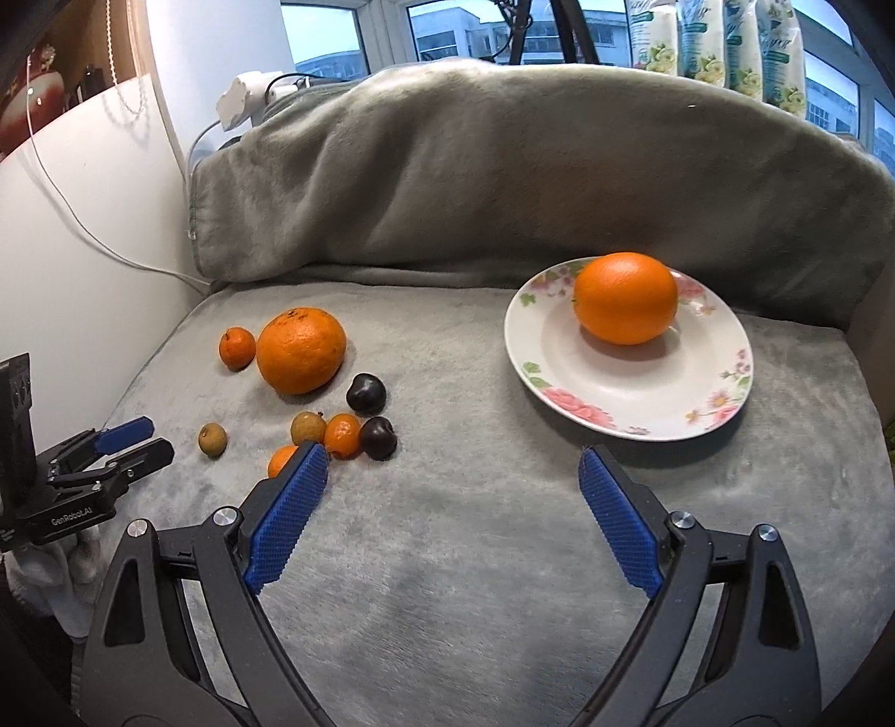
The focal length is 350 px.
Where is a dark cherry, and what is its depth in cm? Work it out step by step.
Location: (377, 433)
Edge pixels: (370, 419), (385, 460)
Size in pixels = sqrt((385 - 370)^2 + (460 - 419)^2) = 44 px
Actual size ≈ 2.7 cm
Distance = focal length * actual size / size in pixels = 350 * 2.7 / 44 = 21.5 cm
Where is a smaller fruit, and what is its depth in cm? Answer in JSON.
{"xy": [309, 425], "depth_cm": 20.6}
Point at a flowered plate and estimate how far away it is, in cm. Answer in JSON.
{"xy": [678, 385], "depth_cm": 19.3}
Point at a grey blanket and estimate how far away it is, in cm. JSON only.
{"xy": [446, 173], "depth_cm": 24.8}
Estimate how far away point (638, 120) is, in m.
0.175
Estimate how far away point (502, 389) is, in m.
0.229
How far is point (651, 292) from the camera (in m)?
0.188
